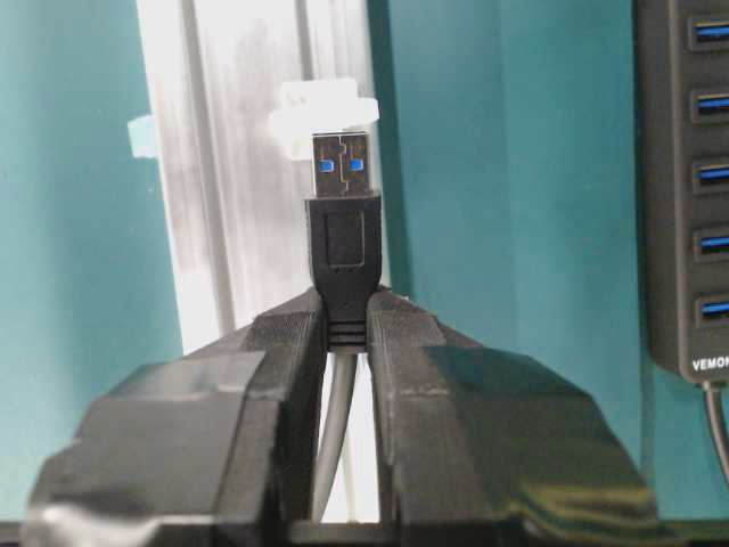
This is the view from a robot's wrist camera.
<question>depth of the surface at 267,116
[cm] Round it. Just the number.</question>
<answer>20</answer>
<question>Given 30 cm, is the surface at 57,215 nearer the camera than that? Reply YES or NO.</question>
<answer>YES.</answer>
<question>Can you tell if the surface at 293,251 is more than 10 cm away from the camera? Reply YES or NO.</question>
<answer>YES.</answer>
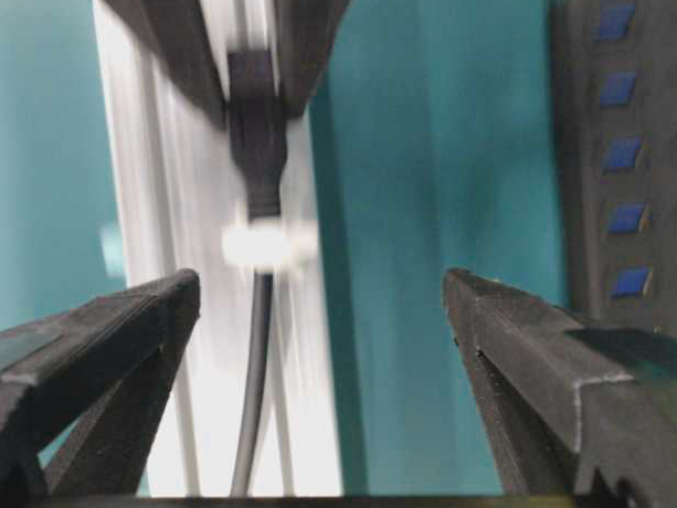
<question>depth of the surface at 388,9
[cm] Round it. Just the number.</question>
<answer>25</answer>
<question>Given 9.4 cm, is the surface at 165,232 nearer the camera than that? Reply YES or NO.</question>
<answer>NO.</answer>
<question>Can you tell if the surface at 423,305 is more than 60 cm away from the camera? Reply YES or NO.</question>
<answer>NO.</answer>
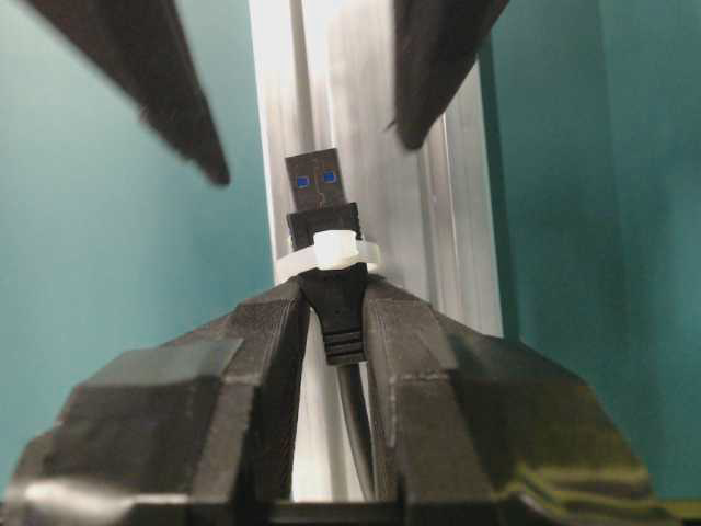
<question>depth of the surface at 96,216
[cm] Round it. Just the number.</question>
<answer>22</answer>
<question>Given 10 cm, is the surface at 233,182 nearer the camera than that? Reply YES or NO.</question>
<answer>NO.</answer>
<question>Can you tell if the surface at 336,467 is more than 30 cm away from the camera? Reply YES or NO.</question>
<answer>NO.</answer>
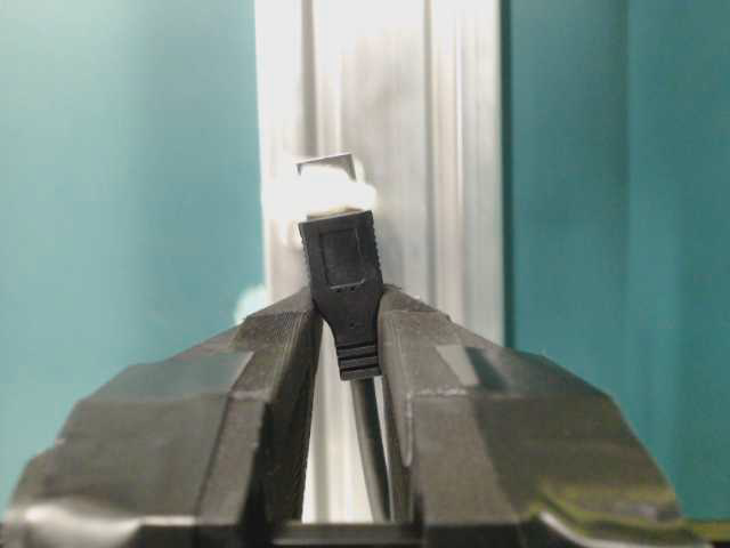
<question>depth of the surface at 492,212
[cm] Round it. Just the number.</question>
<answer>20</answer>
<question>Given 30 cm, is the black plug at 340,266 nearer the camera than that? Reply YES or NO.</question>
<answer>YES.</answer>
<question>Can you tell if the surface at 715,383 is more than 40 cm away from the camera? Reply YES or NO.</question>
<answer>NO.</answer>
